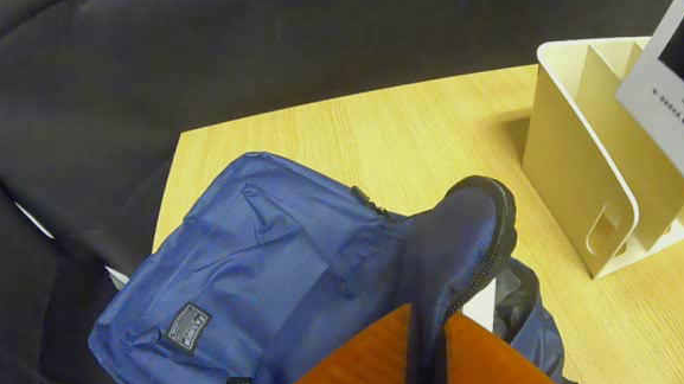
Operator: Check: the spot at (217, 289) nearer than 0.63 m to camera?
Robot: yep
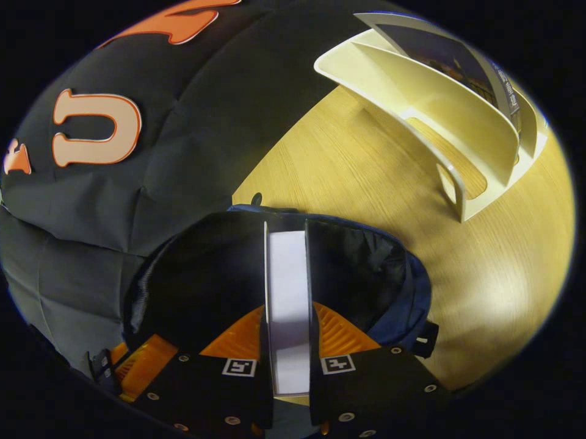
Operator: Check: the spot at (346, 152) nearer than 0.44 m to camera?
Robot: yep
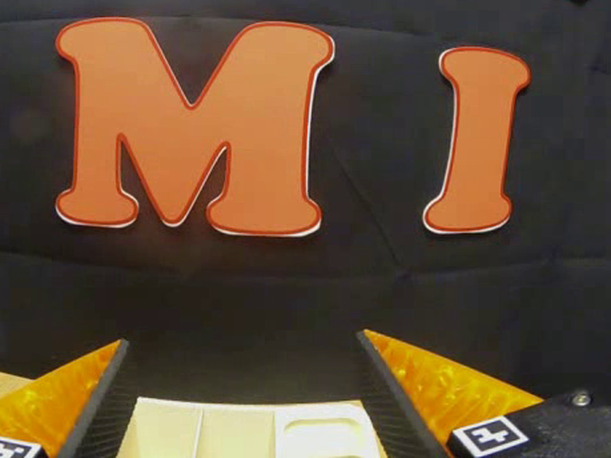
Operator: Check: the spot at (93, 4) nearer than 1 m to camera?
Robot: yep
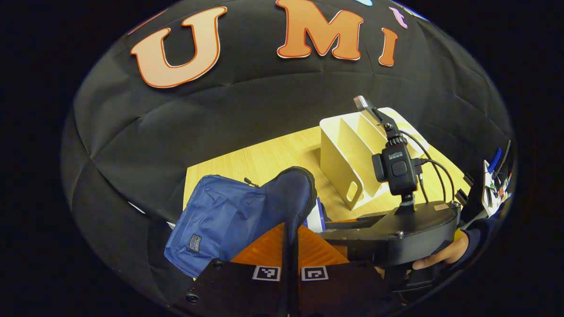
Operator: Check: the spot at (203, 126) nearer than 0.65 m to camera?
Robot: yep
